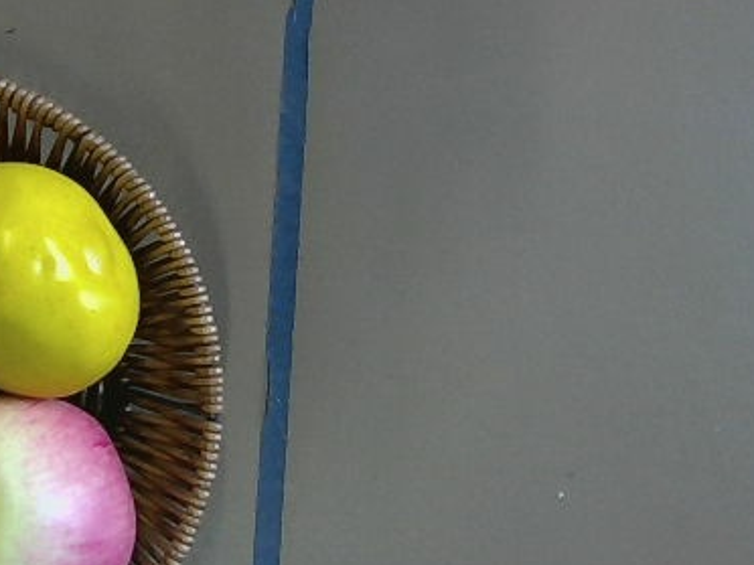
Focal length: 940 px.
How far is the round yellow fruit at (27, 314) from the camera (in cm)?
29.6
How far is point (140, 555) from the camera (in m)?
0.321
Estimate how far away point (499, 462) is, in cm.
36.2
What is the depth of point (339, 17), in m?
0.359
